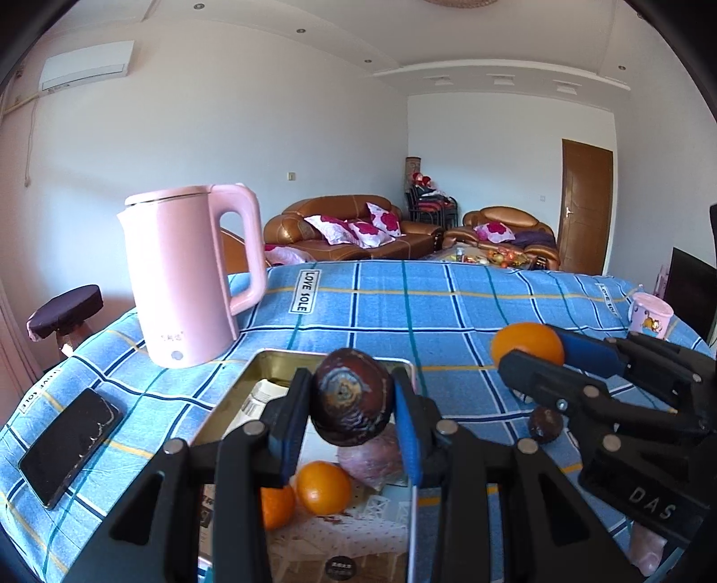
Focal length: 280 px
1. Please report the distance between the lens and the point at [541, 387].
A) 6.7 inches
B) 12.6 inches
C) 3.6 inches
C) 3.6 inches
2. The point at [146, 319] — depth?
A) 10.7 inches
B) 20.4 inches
A) 10.7 inches
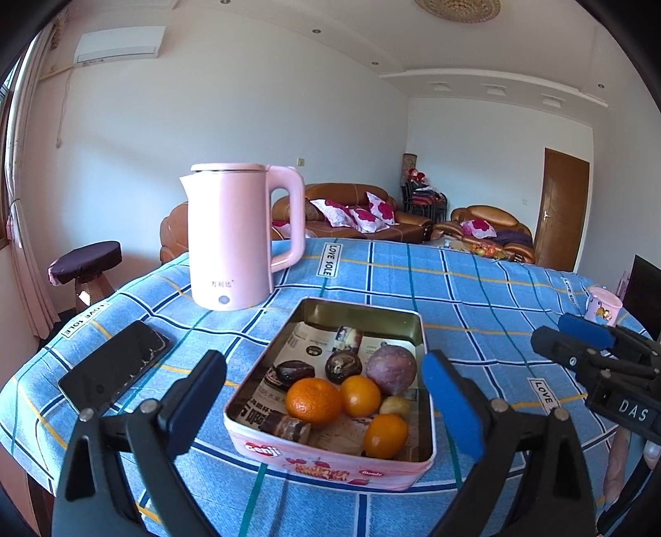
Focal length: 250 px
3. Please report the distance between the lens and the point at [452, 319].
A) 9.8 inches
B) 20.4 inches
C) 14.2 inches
C) 14.2 inches
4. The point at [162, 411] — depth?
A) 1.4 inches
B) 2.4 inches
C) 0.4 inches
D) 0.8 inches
B) 2.4 inches
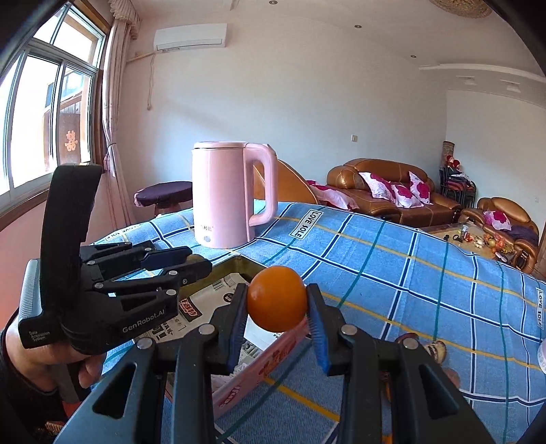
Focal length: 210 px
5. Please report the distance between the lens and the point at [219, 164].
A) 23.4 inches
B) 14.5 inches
B) 14.5 inches
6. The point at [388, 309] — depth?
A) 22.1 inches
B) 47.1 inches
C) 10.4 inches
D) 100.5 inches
C) 10.4 inches
